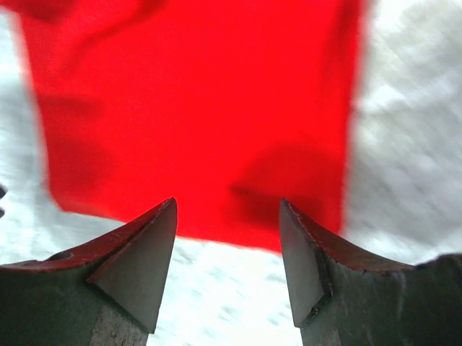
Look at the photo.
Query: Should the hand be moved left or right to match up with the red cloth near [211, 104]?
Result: Left.
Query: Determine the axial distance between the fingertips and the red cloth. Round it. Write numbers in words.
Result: Six centimetres.
